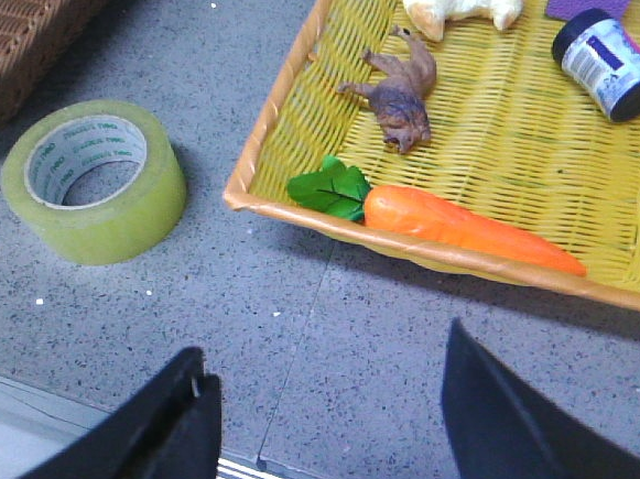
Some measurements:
Relative to the camera, where is the tape? Axes are x right, y down, z forward; units are millimeters. -> [-168, -71, 397]
